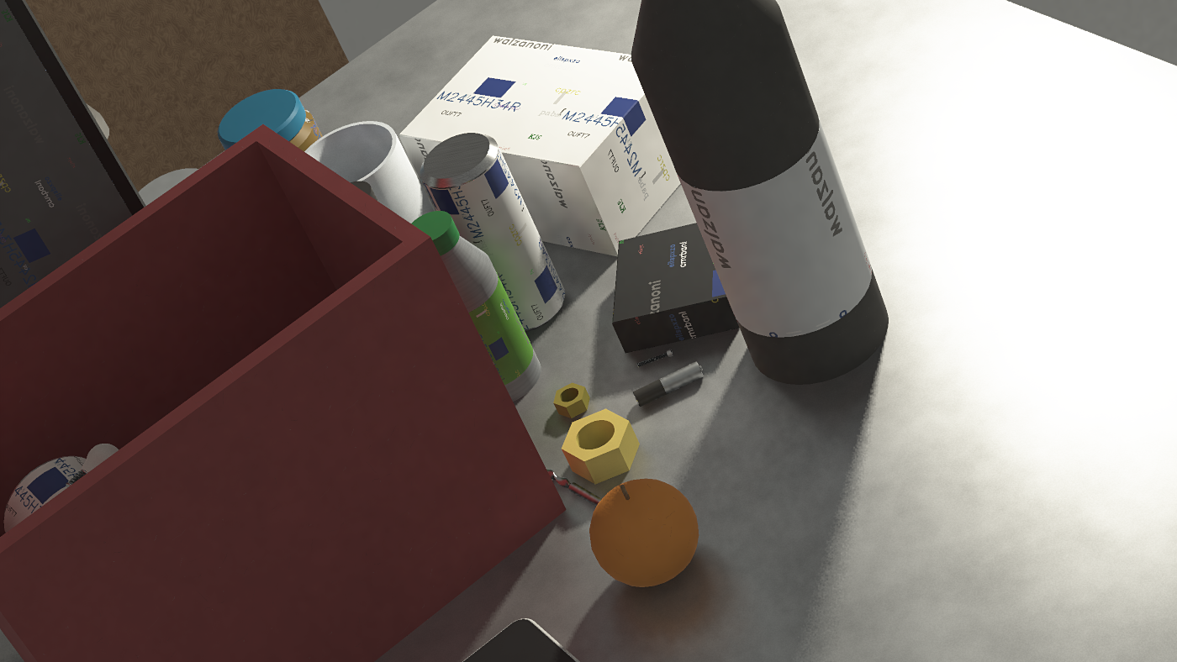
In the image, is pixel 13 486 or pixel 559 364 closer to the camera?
pixel 13 486

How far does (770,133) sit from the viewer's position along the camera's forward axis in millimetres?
1351

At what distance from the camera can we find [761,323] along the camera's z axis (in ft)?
4.73

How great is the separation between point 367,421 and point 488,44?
1.510 feet

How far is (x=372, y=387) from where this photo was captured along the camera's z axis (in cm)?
133.9

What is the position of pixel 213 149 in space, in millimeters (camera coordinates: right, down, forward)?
(-541, -262, 3495)

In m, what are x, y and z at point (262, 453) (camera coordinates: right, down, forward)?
(-0.176, 0.066, 1.313)

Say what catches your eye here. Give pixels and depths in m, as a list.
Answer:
- box [667,290]: 1.535 m

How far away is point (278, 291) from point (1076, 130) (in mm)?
519

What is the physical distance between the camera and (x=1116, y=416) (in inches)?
53.48

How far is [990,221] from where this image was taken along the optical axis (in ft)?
4.99

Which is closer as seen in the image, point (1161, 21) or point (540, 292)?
point (540, 292)

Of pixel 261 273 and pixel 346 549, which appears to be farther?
pixel 261 273

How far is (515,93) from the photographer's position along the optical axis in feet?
5.46

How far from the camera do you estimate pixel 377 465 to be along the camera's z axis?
4.467 feet

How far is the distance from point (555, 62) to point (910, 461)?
0.44m

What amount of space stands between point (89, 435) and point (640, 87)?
0.43 metres

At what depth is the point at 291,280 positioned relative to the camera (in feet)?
4.96
